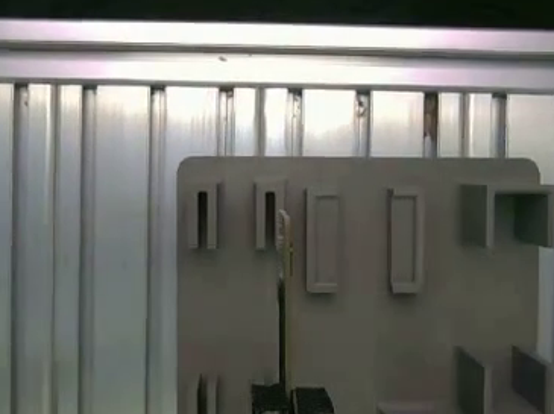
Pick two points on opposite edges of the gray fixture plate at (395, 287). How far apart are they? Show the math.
Actual size ≈ 20.6 cm
Edges: (178, 315), (536, 318)
Size in the image = sqrt((536 - 178)^2 + (318 - 315)^2) = 358 px
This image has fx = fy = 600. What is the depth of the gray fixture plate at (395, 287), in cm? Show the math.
Distance from the camera = focal length * actual size / size in the image = 600 * 20.6 / 358 = 34.5 cm
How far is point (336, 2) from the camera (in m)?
1.15
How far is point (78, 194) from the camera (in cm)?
35.1
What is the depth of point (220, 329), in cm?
34.5
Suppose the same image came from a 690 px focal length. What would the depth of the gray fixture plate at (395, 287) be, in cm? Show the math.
Distance from the camera = focal length * actual size / size in the image = 690 * 20.6 / 358 = 39.7 cm
